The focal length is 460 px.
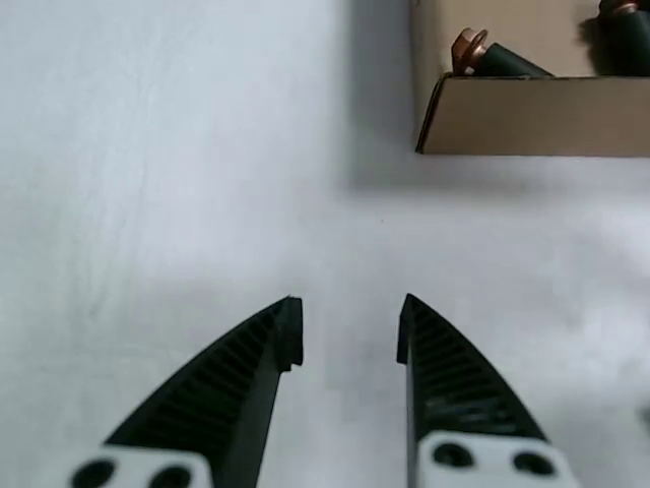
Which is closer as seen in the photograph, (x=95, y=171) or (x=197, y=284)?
(x=197, y=284)

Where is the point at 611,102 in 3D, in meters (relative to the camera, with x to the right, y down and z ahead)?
(0.102, -0.050, 0.163)

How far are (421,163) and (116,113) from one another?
0.145 metres

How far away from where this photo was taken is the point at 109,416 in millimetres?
169

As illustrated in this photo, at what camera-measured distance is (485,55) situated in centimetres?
19.7

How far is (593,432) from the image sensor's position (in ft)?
0.535

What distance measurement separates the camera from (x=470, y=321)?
0.178 m

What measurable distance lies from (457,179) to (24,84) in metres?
0.213

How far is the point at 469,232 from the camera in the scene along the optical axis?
19.2cm

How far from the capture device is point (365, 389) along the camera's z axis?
0.559 ft

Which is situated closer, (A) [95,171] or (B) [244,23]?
(A) [95,171]

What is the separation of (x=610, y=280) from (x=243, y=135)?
6.56 inches

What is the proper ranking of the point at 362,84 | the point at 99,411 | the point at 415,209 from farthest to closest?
the point at 362,84 > the point at 415,209 > the point at 99,411

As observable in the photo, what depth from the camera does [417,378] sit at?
0.098 metres

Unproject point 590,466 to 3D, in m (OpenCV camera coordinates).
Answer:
(0.092, 0.077, 0.159)

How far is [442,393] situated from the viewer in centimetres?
9.2

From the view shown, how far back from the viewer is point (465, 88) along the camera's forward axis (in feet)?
0.519

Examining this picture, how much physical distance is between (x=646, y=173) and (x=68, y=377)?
25.2 centimetres

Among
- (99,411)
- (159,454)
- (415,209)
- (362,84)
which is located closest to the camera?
(159,454)

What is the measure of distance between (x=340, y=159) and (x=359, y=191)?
0.018 m

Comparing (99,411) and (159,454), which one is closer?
(159,454)

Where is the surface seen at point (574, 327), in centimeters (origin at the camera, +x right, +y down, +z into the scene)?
(9.5, 3.2, 17.6)

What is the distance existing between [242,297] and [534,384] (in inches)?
4.54
